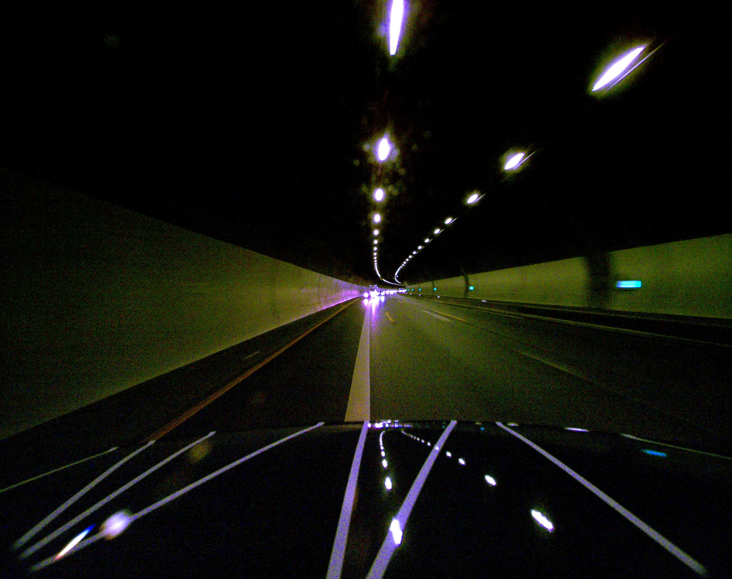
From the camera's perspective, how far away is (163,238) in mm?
5113

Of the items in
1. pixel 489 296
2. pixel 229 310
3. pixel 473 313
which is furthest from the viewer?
pixel 489 296

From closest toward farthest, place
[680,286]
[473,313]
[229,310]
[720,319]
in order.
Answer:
1. [229,310]
2. [720,319]
3. [680,286]
4. [473,313]

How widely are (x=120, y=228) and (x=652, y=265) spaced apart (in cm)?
1811

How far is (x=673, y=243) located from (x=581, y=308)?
18.3 feet

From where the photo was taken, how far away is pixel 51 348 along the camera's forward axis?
3.42m

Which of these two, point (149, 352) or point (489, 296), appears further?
point (489, 296)

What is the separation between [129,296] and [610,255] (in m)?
18.8

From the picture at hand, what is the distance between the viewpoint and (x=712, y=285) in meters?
9.41

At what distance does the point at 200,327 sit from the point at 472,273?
30.2 m

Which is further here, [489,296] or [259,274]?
[489,296]

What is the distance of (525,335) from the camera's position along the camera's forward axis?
887 cm

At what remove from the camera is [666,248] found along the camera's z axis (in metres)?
10.7

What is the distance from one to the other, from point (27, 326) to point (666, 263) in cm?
1850

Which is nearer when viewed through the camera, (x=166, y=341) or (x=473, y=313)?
(x=166, y=341)

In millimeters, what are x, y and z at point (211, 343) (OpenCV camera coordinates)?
(-4035, 1308, 6643)

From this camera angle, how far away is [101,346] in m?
4.04

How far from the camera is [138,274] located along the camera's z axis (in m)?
4.70

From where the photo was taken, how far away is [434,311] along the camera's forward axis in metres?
19.5

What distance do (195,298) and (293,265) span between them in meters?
7.34

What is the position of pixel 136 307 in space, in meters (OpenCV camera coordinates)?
(-4.22, 0.27, 4.69)

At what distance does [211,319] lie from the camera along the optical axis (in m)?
6.88

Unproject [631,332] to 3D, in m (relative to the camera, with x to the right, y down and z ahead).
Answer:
(7.29, 1.11, 7.09)
